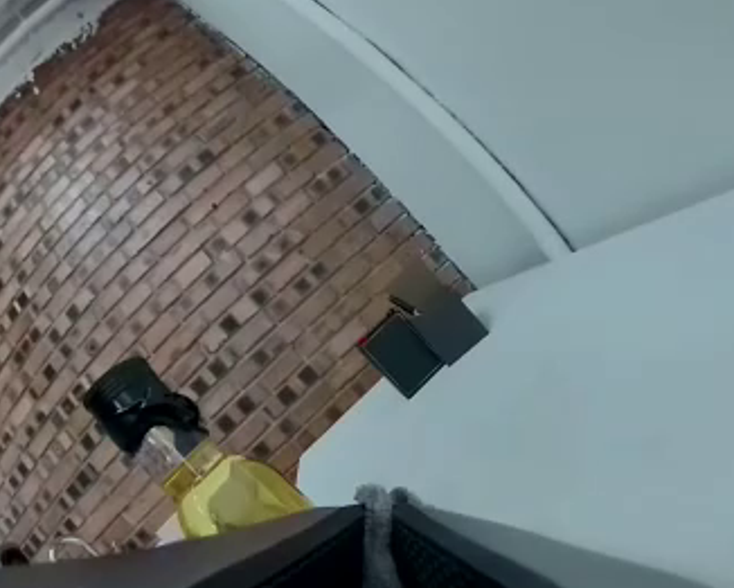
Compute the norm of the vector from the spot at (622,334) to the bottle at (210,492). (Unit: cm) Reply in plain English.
The straight-line distance between the spot at (622,334) and the bottle at (210,492) is 28.9 cm.

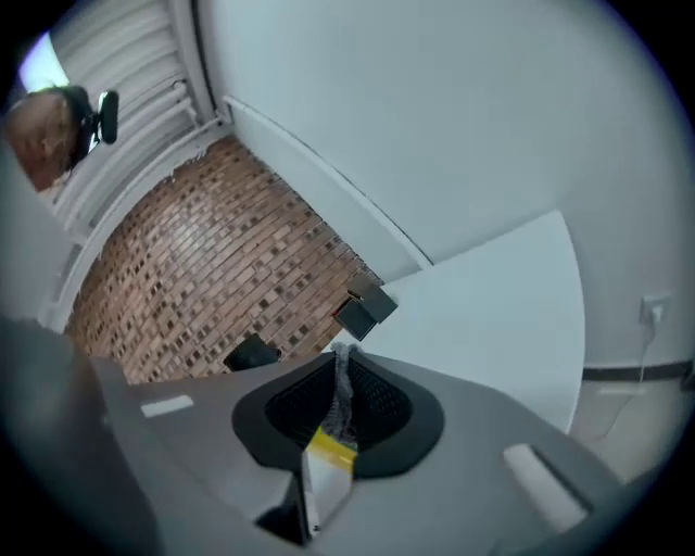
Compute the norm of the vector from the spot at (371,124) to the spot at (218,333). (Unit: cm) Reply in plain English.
The straight-line distance between the spot at (371,124) and the spot at (218,333) is 104.0 cm.

